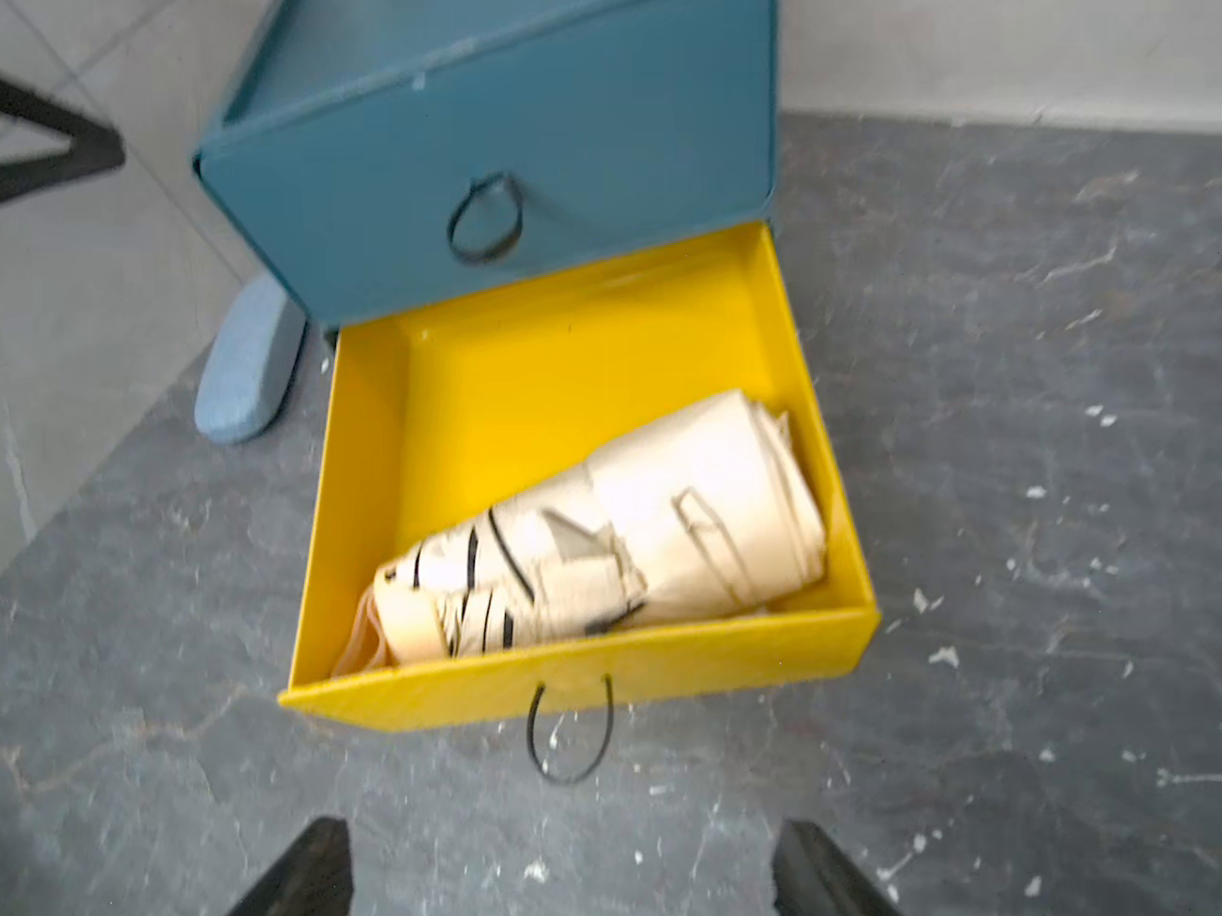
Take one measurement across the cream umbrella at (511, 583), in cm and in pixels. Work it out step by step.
Real span ~ 17.9 cm
Edge pixels: (352, 643), (803, 476)
Span in pixels = sqrt((803 - 352)**2 + (643 - 476)**2) = 481 px
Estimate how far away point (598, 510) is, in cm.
21.8
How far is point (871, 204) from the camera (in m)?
0.428
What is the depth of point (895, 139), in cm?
45.3
